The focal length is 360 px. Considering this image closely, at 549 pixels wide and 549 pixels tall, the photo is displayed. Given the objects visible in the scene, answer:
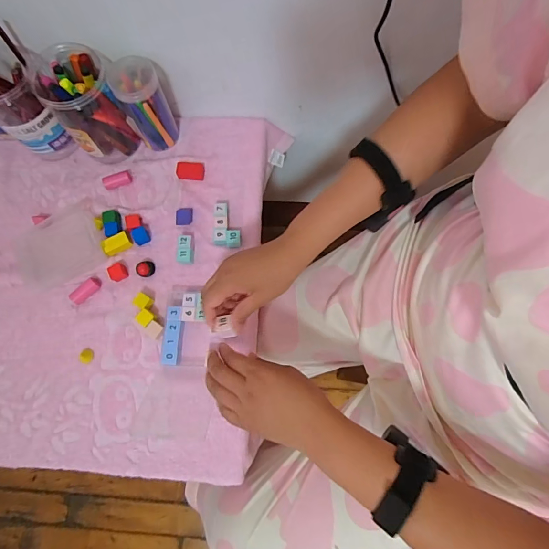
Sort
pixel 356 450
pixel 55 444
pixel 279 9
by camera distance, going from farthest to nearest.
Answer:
1. pixel 55 444
2. pixel 279 9
3. pixel 356 450

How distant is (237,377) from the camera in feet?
1.307

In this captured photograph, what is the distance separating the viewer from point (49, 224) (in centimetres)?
57.2

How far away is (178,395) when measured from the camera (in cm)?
51.5

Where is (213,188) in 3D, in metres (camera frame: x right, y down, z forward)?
(-0.101, -0.141, 0.597)

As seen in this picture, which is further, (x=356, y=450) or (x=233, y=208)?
(x=233, y=208)

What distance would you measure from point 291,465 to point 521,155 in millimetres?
451

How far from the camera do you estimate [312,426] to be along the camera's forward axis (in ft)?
1.179

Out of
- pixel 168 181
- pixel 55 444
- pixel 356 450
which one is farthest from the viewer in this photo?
pixel 168 181

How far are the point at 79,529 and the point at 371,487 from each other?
40.18 inches

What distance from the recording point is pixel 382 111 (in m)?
0.597

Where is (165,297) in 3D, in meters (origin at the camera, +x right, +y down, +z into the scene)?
(-0.168, 0.036, 0.556)

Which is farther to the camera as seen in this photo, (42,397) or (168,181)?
(168,181)

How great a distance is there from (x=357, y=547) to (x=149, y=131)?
0.665m

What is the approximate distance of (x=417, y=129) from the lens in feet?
1.194

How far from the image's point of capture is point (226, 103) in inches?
23.53

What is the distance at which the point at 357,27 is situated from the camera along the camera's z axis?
0.472 metres

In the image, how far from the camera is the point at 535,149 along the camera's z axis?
0.739ft

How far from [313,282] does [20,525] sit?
1111mm

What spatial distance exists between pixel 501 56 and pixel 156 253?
0.486 meters

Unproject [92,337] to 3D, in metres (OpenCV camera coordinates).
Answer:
(-0.273, 0.094, 0.541)

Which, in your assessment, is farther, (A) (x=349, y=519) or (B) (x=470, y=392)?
(A) (x=349, y=519)

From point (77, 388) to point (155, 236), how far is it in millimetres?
254
